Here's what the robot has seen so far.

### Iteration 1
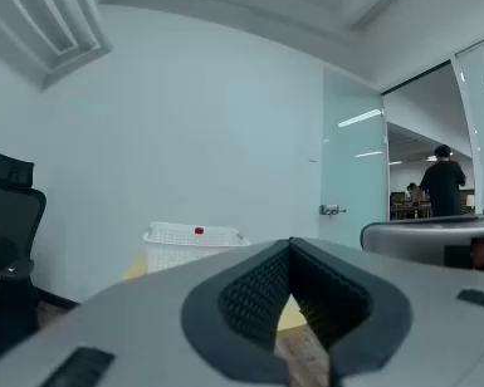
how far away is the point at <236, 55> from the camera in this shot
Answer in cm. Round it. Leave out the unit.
133

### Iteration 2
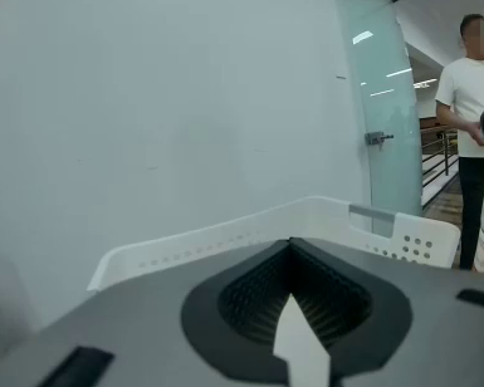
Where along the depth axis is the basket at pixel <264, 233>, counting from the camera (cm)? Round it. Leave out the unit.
34
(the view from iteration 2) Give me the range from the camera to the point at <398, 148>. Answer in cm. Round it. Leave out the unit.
111
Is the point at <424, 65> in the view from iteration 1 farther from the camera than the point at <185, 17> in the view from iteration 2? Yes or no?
yes
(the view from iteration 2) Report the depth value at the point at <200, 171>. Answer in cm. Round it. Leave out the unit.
77
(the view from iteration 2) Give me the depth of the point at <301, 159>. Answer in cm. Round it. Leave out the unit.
90
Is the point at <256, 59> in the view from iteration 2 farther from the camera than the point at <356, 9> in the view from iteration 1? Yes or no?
no
